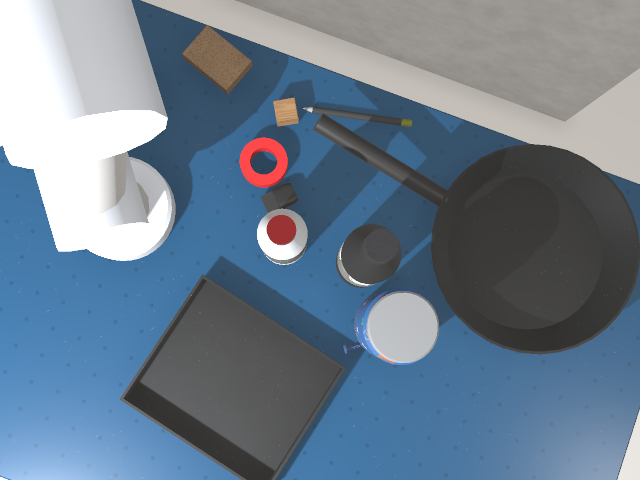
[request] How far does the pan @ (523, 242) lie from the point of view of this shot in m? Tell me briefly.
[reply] Estimated at 0.914 metres.
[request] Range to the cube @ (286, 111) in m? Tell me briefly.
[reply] Close to 0.899 metres.
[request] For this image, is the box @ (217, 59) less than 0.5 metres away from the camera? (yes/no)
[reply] no
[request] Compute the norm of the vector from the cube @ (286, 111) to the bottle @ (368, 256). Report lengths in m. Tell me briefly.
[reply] About 0.283 metres apart.
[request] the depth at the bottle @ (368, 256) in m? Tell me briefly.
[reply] 0.685 metres.
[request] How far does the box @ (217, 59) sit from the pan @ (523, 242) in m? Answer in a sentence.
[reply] I get 0.423 metres.
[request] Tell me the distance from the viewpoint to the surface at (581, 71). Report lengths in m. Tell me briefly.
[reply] Maybe 1.494 metres.
